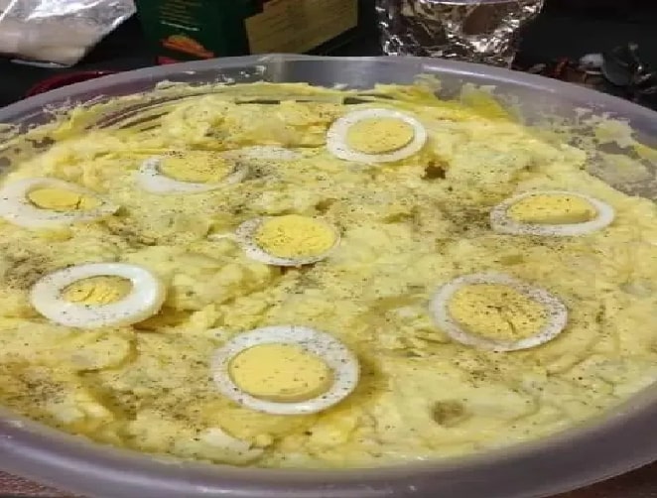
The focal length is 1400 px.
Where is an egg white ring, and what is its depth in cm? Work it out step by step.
Pixel: (301, 339)
Opposite edges: (211, 363), (358, 369)
Size in pixels = √((358 − 211)² + (369 − 363)²) = 147 px
Real size ≈ 4.2 cm
Distance = focal length × real size / size in pixels = 1400 × 4.2 / 147 = 40.0 cm
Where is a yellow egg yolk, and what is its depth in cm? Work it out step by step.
Pixel: (280, 373)
Opposite edges: (228, 368), (331, 378)
Size in pixels = √((331 − 228)² + (378 − 368)²) = 103 px
Real size ≈ 2.9 cm
Distance = focal length × real size / size in pixels = 1400 × 2.9 / 103 = 39.4 cm
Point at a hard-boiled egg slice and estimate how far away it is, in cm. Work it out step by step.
Pixel: (285, 370)
Opposite edges: (212, 367), (358, 372)
Size in pixels = √((358 − 212)² + (372 − 367)²) = 146 px
Real size ≈ 4.1 cm
Distance = focal length × real size / size in pixels = 1400 × 4.1 / 146 = 39.3 cm
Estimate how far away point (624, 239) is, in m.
0.478
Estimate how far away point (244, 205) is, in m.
0.510
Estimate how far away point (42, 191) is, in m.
0.508
